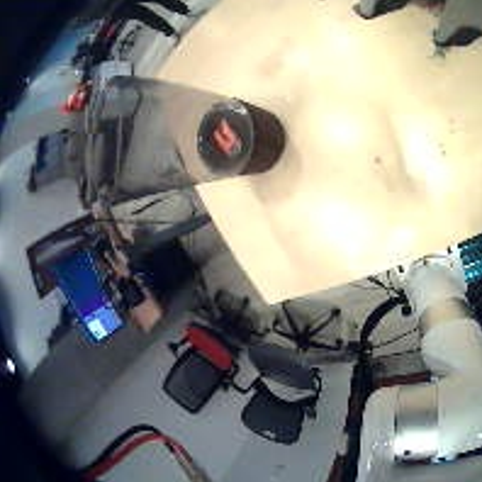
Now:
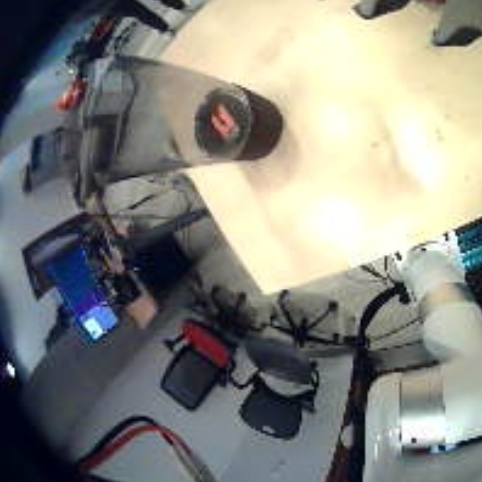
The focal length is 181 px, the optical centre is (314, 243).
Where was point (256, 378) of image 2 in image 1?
[258, 383]
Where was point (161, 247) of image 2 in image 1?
[166, 251]
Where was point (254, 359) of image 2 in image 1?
[256, 363]
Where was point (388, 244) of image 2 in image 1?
[390, 258]
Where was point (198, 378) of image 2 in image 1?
[200, 381]
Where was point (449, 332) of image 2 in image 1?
[447, 347]
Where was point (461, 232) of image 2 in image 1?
[464, 245]
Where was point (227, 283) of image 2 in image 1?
[231, 287]
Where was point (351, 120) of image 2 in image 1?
[354, 133]
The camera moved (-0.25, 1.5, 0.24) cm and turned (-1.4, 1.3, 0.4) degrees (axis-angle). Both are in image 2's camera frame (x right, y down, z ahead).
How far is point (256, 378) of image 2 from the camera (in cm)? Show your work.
Match in image 1: (258, 383)
Lens distortion: too large to triangulate
Depth ≈ 109.5 cm
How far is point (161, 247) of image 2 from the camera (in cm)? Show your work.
Match in image 1: (166, 251)
Lens distortion: too large to triangulate
Depth ≈ 154.9 cm
